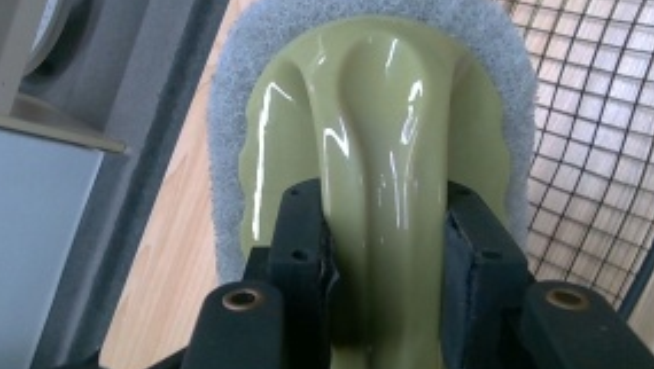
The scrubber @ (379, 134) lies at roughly 8.8 cm from the camera.
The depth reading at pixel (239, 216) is 11.8 cm.
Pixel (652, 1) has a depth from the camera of 25.2 cm.
